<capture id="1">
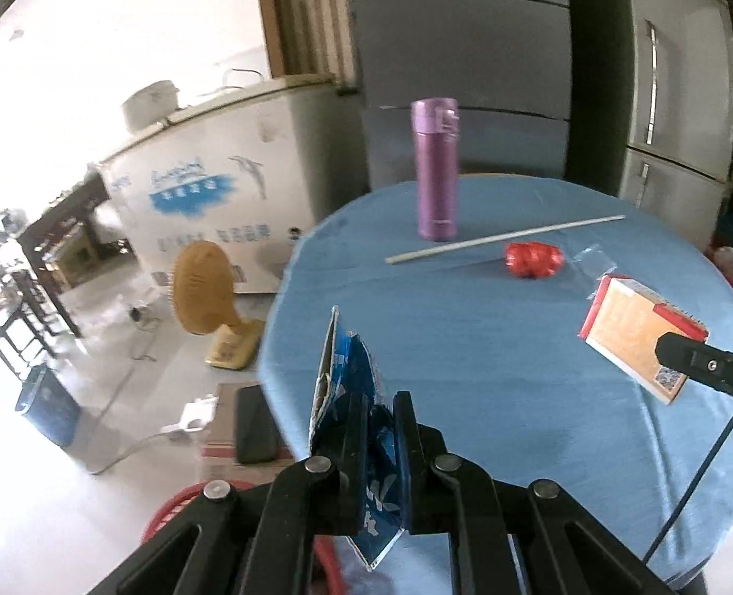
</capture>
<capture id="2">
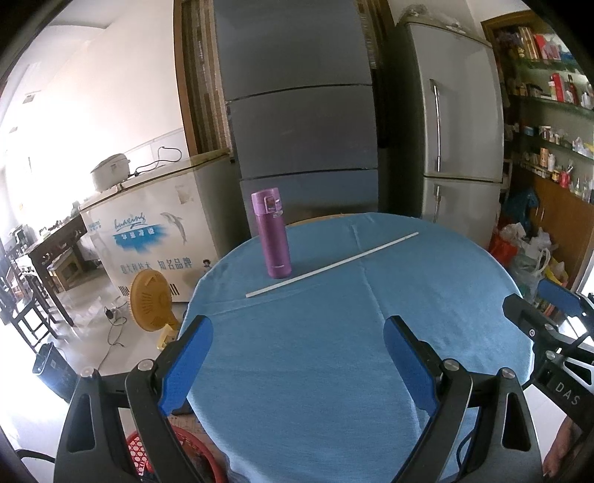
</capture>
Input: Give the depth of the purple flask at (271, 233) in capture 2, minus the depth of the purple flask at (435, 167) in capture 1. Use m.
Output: 0.079
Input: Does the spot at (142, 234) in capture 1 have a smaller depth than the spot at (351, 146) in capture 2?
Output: Nope
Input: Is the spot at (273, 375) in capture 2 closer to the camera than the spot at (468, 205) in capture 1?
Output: Yep
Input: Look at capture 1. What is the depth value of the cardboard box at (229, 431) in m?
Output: 0.454
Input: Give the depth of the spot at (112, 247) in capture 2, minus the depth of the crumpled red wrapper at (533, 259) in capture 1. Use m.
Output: 0.743
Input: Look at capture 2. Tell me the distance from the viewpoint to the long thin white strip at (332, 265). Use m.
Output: 0.576
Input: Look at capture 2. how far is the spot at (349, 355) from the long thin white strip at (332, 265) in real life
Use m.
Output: 0.269
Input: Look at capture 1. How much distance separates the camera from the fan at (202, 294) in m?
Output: 0.979
